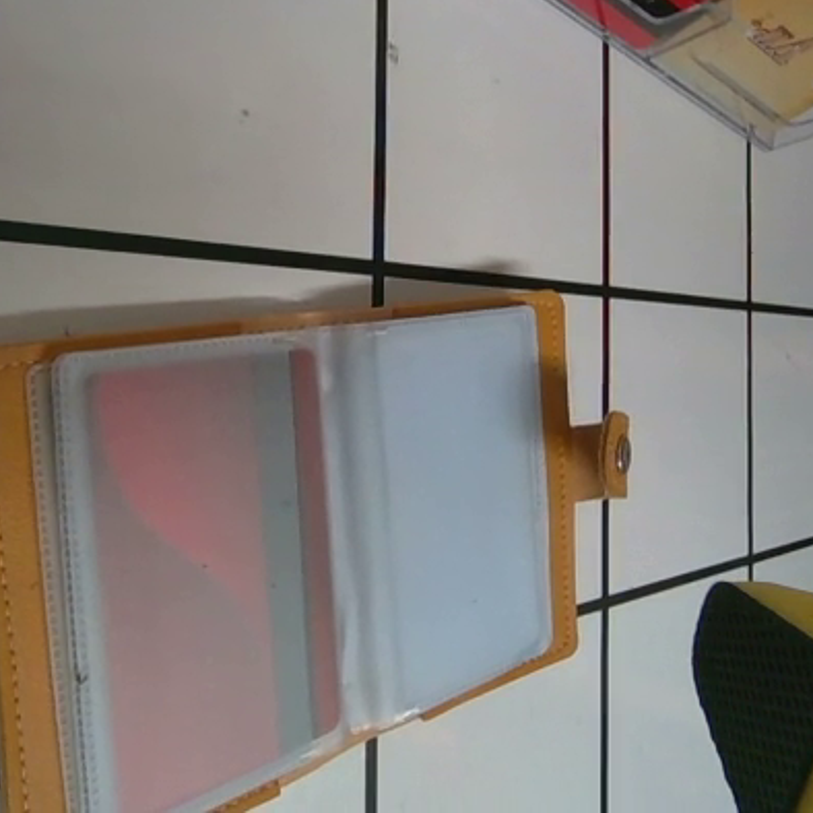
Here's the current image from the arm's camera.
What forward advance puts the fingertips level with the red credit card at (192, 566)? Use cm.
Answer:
5.4 centimetres
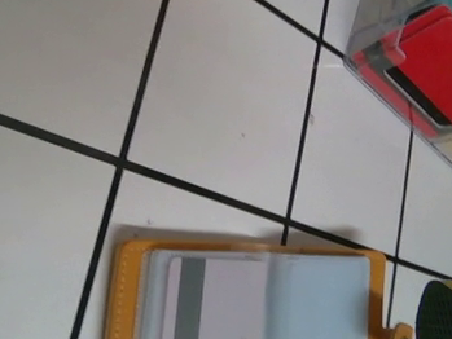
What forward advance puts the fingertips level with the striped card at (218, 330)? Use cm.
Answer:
8.0 centimetres
